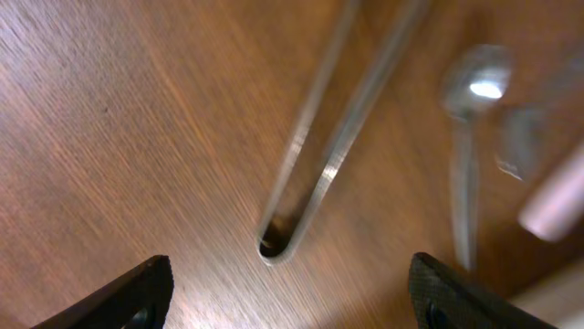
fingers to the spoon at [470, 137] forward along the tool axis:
0.099 meters
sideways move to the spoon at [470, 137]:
right: 0.109 meters
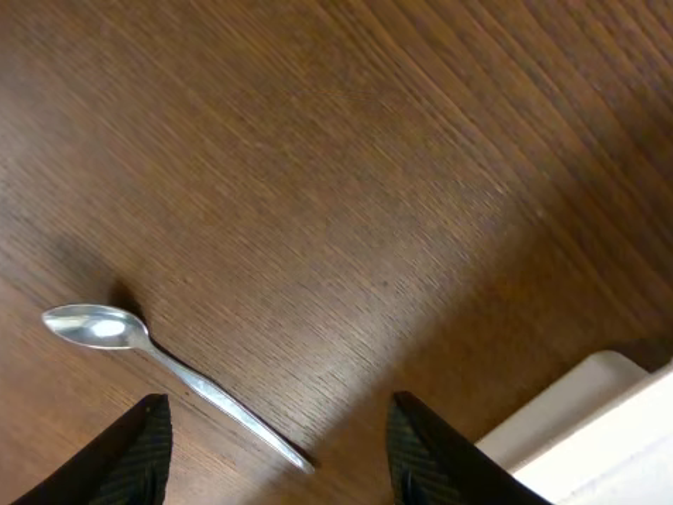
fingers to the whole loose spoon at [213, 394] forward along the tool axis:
0.088 meters
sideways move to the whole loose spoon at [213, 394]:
left: 0.031 meters
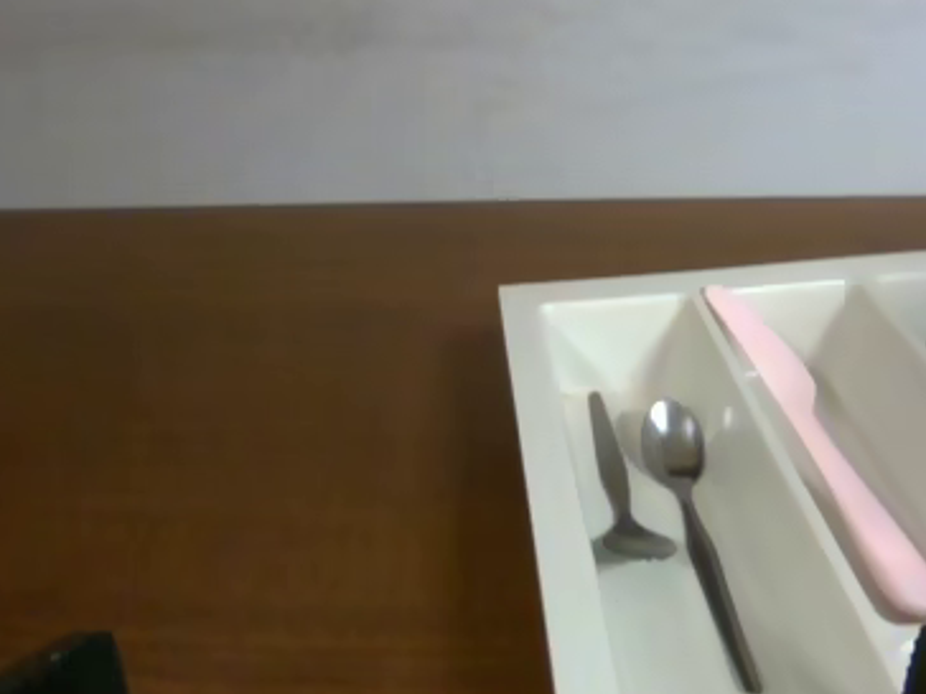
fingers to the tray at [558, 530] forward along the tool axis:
0.159 meters
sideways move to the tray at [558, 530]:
right: 0.012 meters
